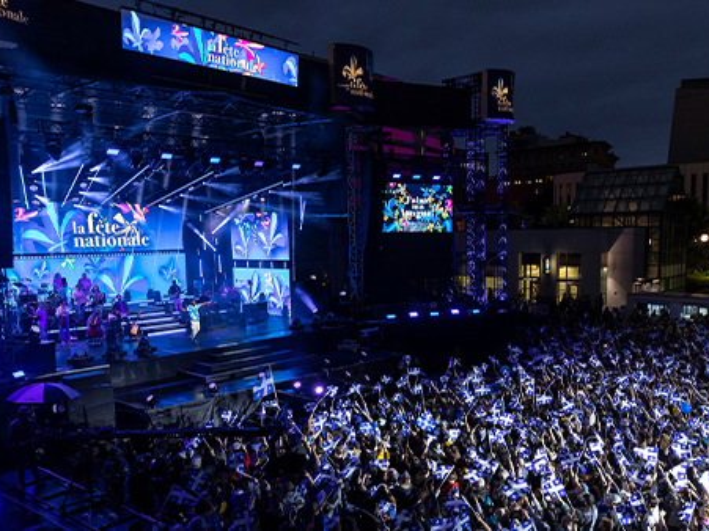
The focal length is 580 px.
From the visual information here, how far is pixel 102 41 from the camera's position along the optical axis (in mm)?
15080

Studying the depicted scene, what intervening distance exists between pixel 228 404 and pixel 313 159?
9487 mm

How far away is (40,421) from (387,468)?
7012mm

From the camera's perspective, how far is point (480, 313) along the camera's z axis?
71.9 ft

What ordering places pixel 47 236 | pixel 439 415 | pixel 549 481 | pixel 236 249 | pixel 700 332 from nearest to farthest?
pixel 549 481 < pixel 439 415 < pixel 700 332 < pixel 47 236 < pixel 236 249

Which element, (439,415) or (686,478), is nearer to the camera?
(686,478)

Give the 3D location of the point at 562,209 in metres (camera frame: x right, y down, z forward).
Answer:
(16.53, -4.45, 44.85)

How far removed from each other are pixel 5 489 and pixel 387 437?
535 cm

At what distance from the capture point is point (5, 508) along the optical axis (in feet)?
25.6

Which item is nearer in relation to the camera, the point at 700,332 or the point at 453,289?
the point at 700,332

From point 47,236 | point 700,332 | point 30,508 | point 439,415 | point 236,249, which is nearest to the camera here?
point 30,508

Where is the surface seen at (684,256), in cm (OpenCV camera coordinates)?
(2098, -55, 3525)

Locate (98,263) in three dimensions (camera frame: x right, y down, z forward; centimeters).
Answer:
(-944, -9, 2211)

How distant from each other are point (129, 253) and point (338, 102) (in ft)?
33.5

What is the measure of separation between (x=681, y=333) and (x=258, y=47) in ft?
51.7

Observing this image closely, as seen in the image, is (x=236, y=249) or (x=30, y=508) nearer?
(x=30, y=508)

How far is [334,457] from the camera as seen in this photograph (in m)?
7.66

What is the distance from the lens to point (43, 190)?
20433mm

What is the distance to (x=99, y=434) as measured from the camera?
6848mm

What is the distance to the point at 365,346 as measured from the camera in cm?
1880

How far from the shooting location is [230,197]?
938 inches

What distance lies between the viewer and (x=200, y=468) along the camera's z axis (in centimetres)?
704

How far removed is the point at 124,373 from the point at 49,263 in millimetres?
8429
